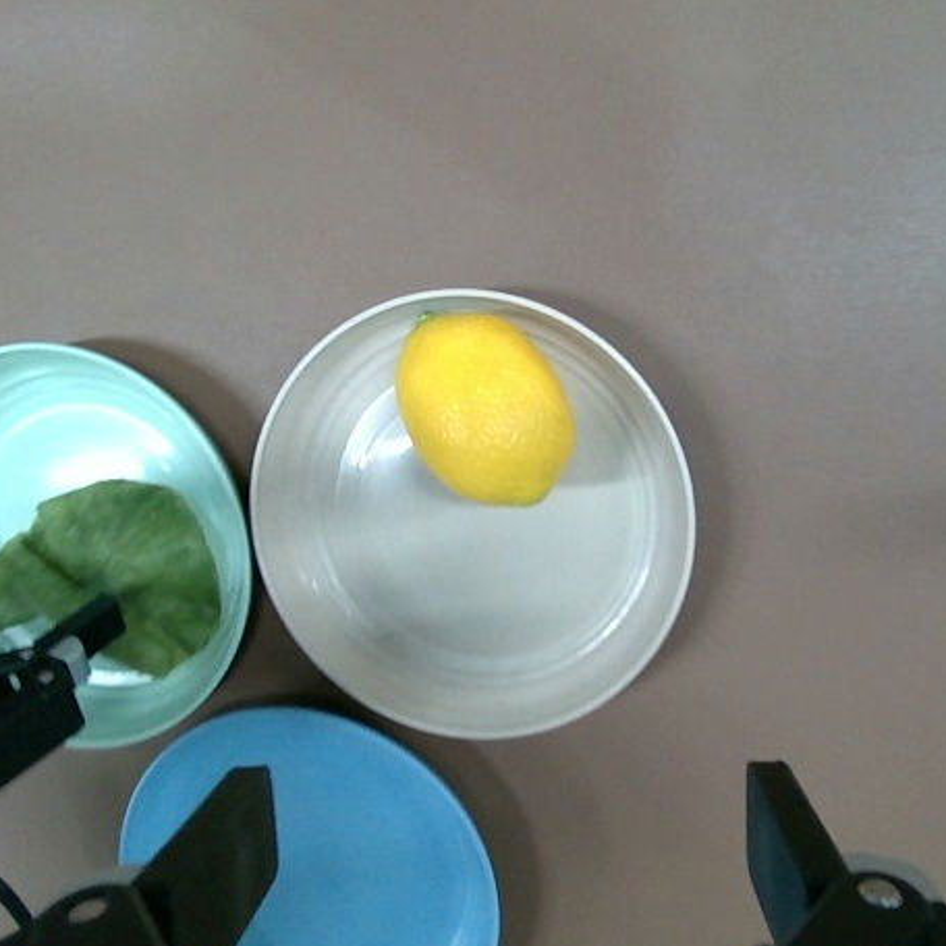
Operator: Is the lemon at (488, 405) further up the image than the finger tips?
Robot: Yes.
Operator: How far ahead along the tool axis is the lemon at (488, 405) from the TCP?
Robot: The lemon at (488, 405): 15 centimeters.
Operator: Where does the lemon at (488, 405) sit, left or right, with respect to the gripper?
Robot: Left.
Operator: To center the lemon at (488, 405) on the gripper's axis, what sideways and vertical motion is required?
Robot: Shift 2 centimeters left and 7 centimeters up.
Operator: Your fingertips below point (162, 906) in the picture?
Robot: No.
